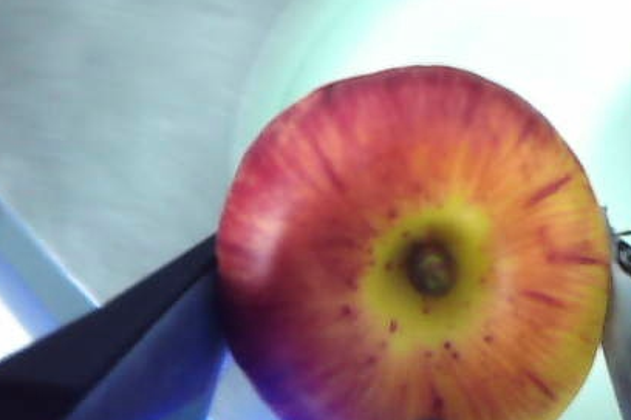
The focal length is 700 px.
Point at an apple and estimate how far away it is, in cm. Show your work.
Position in the image: (415, 240)
Edges: (218, 263), (608, 263)
Size in pixels = 608 − 218 = 390 px
Real size ≈ 6.3 cm
Distance from the camera = focal length × real size ÷ size in pixels = 700 × 6.3 ÷ 390 = 11.3 cm
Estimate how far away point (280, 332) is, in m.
0.11
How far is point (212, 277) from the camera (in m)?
0.11
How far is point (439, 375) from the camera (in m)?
0.11
